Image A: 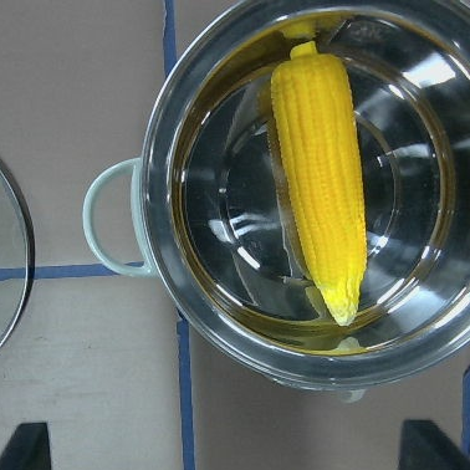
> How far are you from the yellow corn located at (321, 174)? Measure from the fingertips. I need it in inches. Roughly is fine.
about 10 inches
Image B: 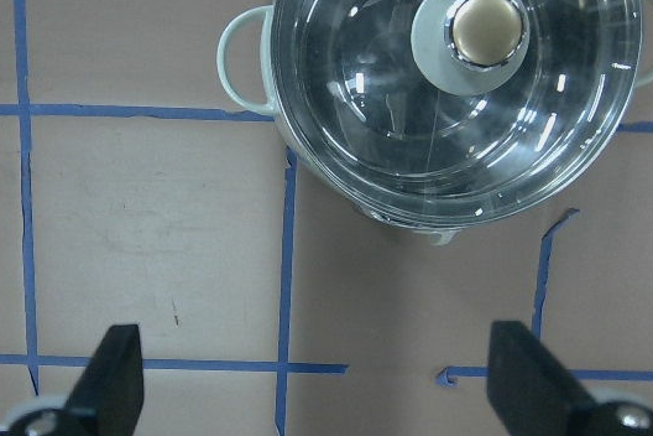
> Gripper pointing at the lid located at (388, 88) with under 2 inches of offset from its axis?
no
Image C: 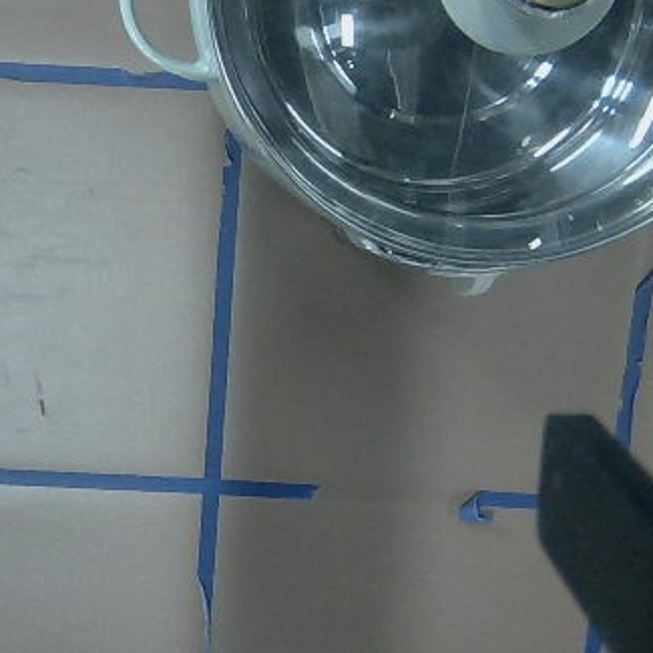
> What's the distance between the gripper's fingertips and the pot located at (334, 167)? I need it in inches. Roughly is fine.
about 10 inches
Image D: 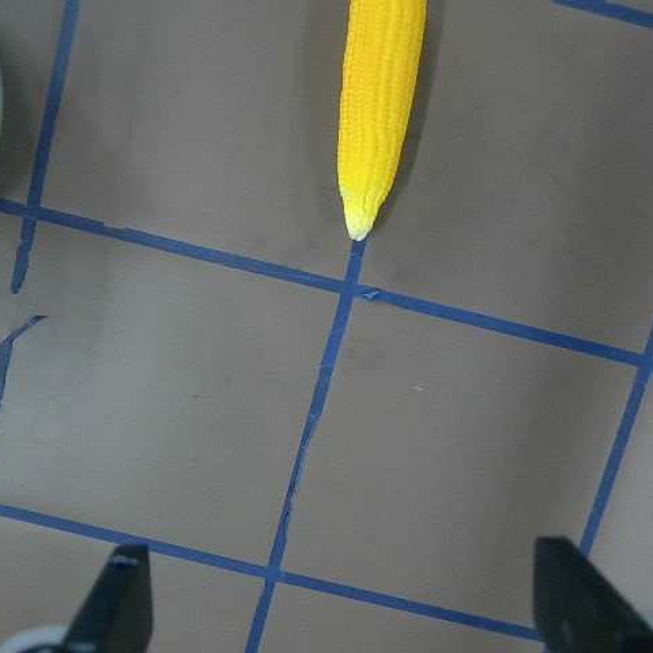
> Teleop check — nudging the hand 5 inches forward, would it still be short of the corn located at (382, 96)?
yes
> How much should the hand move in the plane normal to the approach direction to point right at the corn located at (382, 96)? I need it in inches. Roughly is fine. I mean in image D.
2 inches to the right, 7 inches up
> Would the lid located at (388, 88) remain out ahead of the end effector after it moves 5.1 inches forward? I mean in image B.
yes
